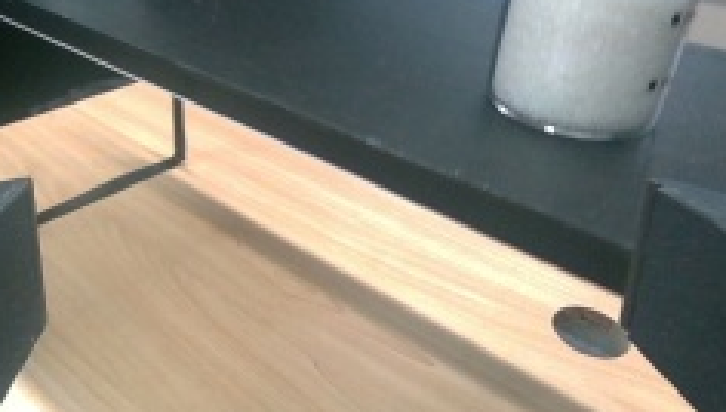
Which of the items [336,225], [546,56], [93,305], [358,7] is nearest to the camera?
[546,56]

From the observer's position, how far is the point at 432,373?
19.56 inches

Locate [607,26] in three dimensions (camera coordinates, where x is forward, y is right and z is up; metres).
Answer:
(0.235, 0.082, 0.061)

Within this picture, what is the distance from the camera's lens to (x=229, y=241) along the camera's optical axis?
60.3 centimetres

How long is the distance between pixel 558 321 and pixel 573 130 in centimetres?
33.8

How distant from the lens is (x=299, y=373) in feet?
1.557

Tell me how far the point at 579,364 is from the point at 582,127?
1.037 ft

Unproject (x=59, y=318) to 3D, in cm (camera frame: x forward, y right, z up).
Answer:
(49.2, -23.2, -8.7)

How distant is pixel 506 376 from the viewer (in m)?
0.504

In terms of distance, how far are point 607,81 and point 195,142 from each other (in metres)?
0.588

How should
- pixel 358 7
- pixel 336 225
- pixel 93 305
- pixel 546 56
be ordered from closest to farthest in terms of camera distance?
pixel 546 56
pixel 358 7
pixel 93 305
pixel 336 225

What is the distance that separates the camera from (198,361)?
1.558 ft

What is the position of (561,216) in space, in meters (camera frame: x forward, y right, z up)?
(0.207, 0.057, -0.003)

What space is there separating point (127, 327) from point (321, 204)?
24.5cm

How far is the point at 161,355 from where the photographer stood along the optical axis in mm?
475

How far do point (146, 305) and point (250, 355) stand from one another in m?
0.099

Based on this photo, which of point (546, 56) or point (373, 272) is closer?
point (546, 56)

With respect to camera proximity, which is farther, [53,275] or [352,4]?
[53,275]

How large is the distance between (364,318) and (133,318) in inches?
7.05

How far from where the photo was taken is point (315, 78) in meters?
0.280

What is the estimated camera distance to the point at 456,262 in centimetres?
61.7

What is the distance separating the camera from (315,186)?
0.702 meters

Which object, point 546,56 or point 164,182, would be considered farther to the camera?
point 164,182
